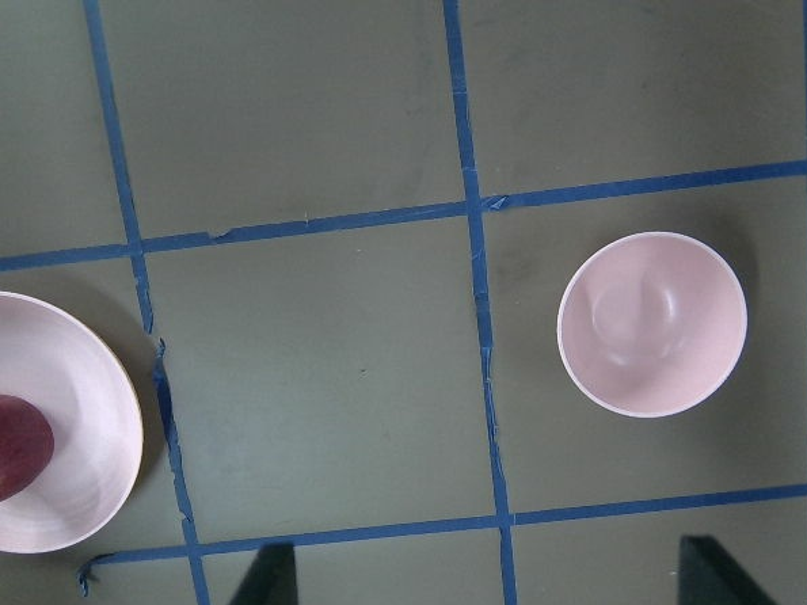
### If arms enter from the left and right edges of the photo and the nearer arm always does the grasp, should the left arm take the apple?
yes

### To centre the apple in a zoomed-in view, which direction should the image itself be dragged, left or right?
right

